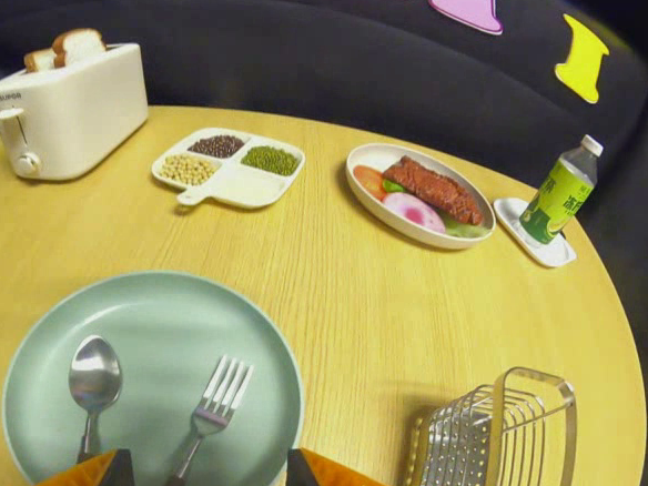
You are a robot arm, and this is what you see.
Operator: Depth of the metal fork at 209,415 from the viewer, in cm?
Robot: 19.9 cm
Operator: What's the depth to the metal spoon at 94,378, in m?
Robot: 0.189 m
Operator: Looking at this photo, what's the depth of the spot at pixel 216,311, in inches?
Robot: 10.0 in
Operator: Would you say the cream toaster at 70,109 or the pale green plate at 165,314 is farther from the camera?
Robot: The cream toaster
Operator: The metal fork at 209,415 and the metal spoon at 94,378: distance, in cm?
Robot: 8.4 cm
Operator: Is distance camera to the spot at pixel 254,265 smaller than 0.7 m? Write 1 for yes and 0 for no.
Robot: 1
